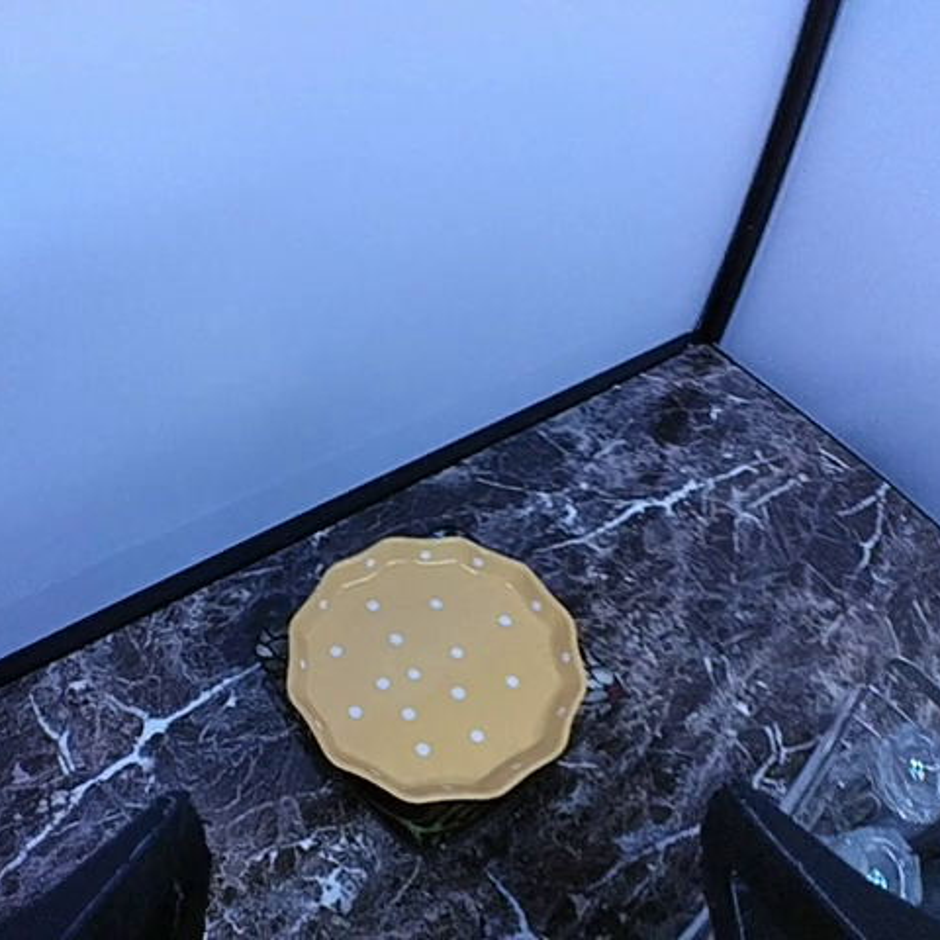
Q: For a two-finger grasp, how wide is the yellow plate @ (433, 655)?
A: 19.4 cm.
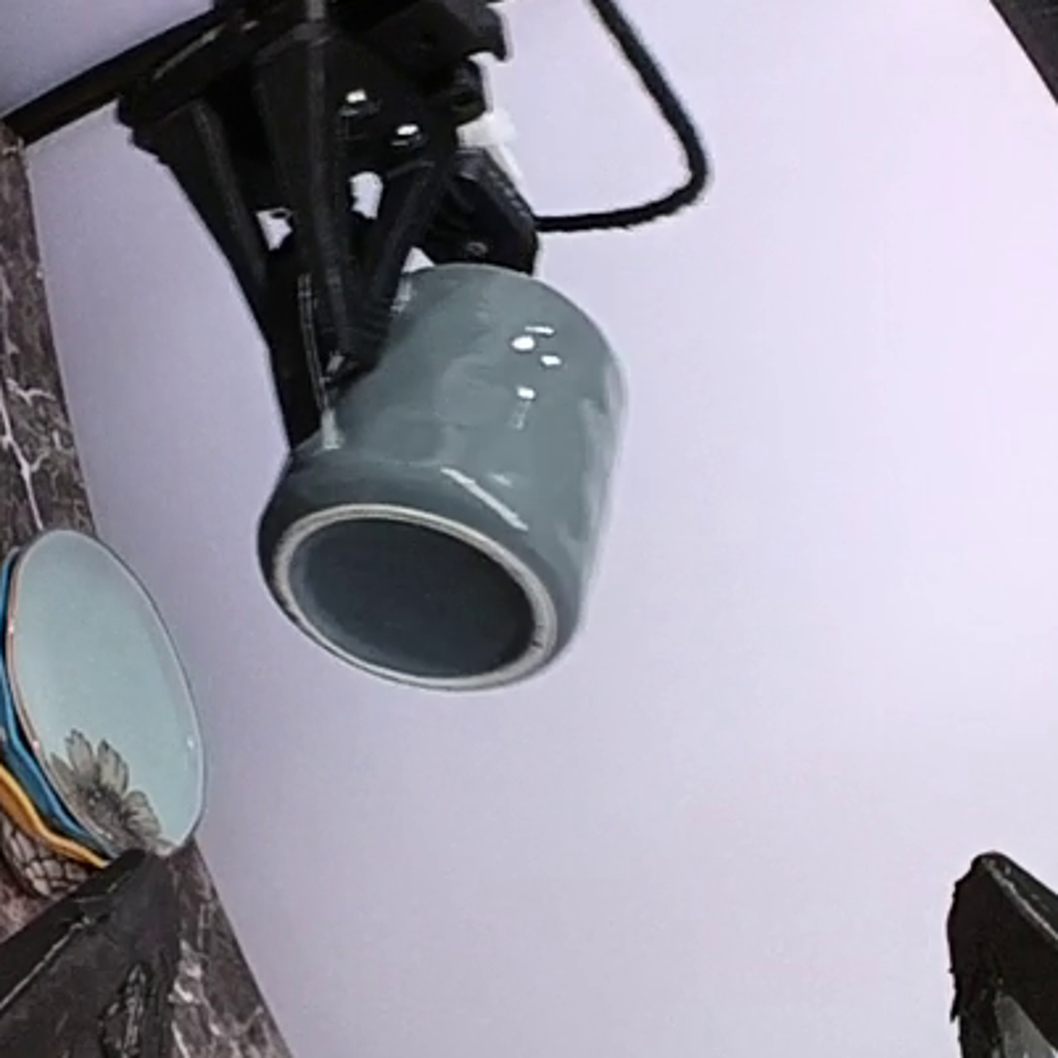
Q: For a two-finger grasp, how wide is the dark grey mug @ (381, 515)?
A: 6.7 cm.
